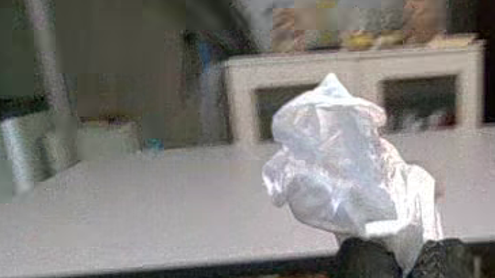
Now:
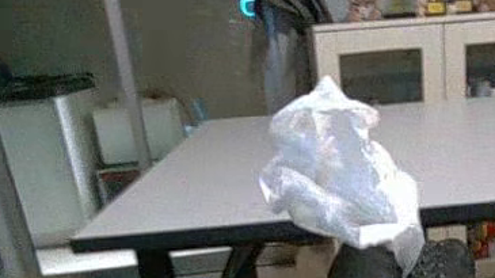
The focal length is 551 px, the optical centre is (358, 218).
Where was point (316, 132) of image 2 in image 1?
moved
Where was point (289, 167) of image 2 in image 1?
moved
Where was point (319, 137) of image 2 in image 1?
moved
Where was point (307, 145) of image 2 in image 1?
moved
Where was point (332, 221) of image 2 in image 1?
moved
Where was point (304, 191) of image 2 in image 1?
moved
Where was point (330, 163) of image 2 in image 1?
moved
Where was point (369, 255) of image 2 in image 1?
on the gripper
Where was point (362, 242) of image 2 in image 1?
moved
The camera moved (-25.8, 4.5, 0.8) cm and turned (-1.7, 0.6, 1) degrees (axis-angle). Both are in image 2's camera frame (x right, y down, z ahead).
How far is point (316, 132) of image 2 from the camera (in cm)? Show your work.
Match in image 1: it moved, so can't triangulate
Depth ~ 9.4 cm
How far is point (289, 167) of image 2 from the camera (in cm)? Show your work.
Match in image 1: it moved, so can't triangulate
Depth ~ 9.6 cm
